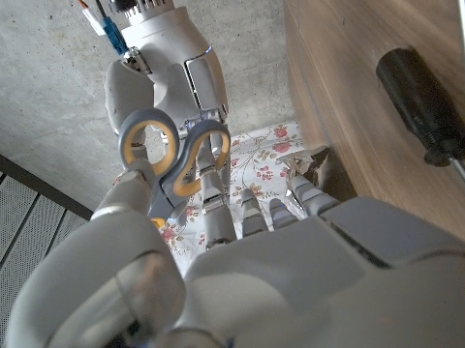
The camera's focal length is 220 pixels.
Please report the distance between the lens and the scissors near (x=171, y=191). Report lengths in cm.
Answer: I'd say 19.5 cm.
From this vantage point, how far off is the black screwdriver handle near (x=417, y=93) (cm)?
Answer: The black screwdriver handle near (x=417, y=93) sits about 14.4 cm away.
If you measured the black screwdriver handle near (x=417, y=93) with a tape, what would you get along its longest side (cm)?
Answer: close to 8.5 cm
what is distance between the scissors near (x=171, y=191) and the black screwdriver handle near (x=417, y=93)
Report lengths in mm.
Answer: Approximately 193 mm.
